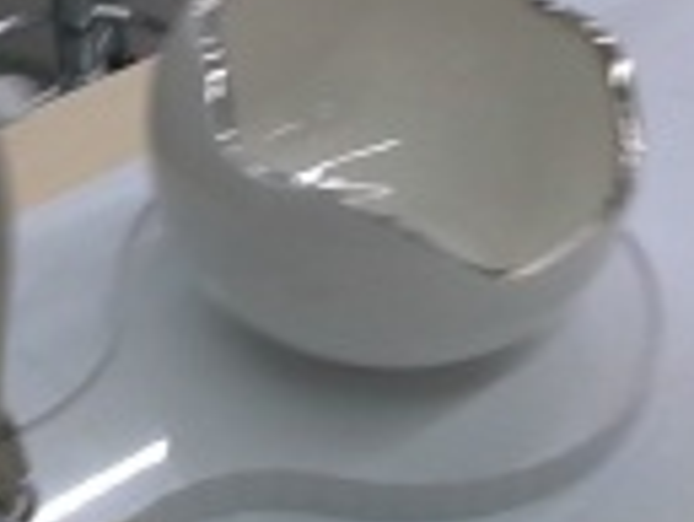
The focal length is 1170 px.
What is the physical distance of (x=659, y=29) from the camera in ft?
1.732

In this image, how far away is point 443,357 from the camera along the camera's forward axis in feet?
1.006

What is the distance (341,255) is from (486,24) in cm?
11.4

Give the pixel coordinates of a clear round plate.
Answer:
[535,411]

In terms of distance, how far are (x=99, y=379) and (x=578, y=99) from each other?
15.9 cm

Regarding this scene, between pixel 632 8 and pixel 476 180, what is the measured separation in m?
0.223

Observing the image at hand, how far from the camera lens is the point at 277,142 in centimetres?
35.1

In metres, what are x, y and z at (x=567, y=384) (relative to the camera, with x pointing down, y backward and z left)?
(0.034, -0.338, -0.061)

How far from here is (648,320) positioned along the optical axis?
361 mm

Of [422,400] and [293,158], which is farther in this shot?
[293,158]

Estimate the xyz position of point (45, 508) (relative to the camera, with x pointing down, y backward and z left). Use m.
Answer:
(0.062, -0.297, 0.076)

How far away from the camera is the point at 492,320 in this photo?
29.5cm

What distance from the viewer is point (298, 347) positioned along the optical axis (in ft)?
1.022

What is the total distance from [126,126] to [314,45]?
0.484ft

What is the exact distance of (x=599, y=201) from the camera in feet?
1.032

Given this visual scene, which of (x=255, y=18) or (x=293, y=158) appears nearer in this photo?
(x=255, y=18)

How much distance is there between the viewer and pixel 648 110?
0.475m

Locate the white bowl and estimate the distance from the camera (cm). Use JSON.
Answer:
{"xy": [400, 164], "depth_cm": 36.7}
